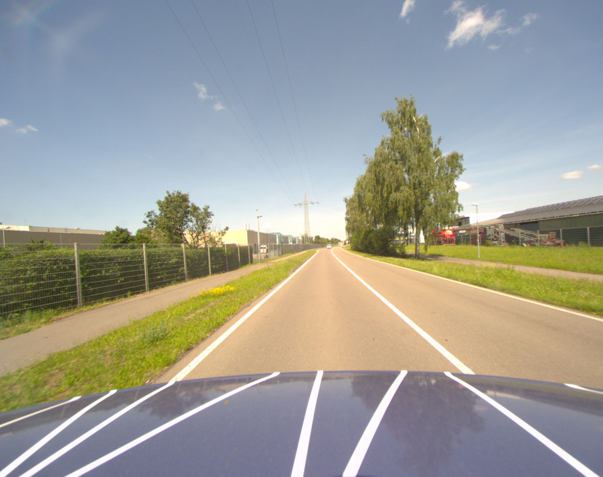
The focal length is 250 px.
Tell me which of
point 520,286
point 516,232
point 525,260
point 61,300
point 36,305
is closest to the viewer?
point 520,286

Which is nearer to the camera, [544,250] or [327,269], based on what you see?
[327,269]

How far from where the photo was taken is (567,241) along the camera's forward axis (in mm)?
20857

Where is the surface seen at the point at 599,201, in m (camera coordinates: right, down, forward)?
(41.53, -5.10, 31.30)

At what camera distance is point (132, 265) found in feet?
34.1

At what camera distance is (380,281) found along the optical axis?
34.5 ft

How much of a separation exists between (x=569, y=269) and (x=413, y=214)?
34.0 feet

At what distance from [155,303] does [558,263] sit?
2333 centimetres

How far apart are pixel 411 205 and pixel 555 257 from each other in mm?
11560

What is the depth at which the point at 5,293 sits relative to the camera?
677 centimetres

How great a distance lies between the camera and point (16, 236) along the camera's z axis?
69.2m

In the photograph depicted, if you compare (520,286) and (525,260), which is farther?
(525,260)

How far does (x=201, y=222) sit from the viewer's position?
15.3 meters

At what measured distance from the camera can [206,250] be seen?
15.0 meters

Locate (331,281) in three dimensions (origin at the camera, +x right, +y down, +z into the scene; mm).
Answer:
(1407, 1958, 11025)

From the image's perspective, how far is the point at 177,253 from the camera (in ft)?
43.0

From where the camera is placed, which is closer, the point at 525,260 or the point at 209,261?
the point at 209,261

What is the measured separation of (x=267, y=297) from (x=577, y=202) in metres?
51.9

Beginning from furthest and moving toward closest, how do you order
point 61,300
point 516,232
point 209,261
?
point 516,232 → point 209,261 → point 61,300

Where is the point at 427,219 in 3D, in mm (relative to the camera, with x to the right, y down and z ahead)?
(10616, -1605, 19898)

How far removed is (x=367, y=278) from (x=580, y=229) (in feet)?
97.3

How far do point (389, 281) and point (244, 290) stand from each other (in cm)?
611

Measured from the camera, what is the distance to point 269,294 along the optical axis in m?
8.82
